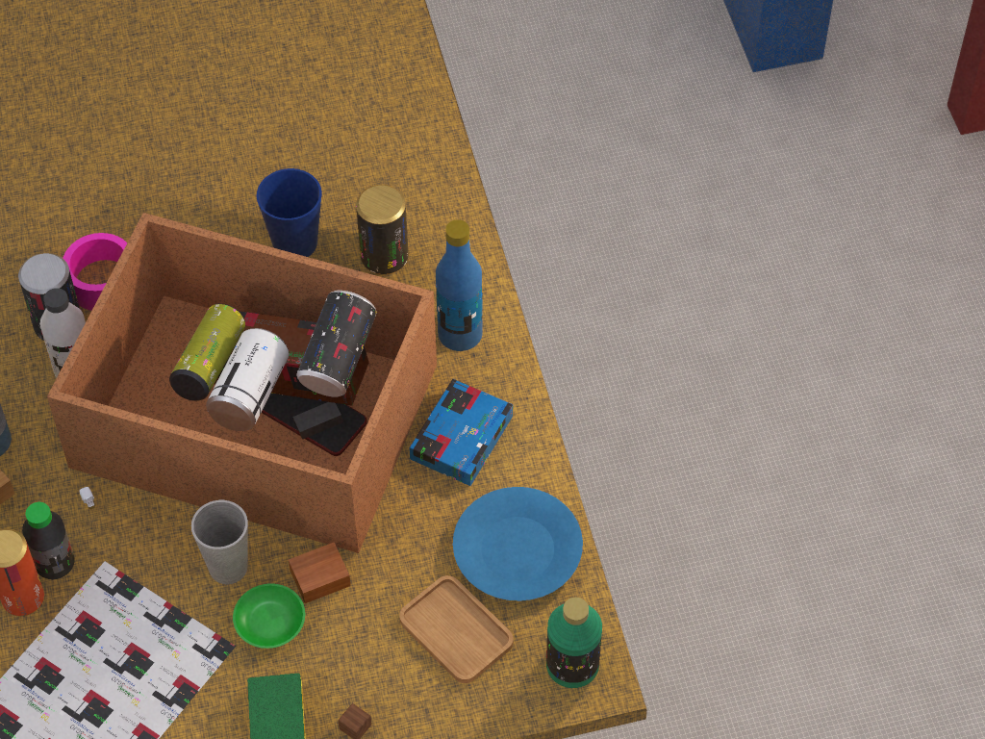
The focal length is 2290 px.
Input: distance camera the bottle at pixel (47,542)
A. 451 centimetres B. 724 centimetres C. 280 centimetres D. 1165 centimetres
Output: C
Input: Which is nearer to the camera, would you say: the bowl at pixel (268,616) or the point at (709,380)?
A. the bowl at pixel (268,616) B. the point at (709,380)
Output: A
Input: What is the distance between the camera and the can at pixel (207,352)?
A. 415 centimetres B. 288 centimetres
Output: B
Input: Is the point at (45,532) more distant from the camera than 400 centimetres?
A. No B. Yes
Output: A
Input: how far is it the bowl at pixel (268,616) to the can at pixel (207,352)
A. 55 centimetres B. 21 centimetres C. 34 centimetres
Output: C
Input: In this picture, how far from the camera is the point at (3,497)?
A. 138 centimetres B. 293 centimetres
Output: B
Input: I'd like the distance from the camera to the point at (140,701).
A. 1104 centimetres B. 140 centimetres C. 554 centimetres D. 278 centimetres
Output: D
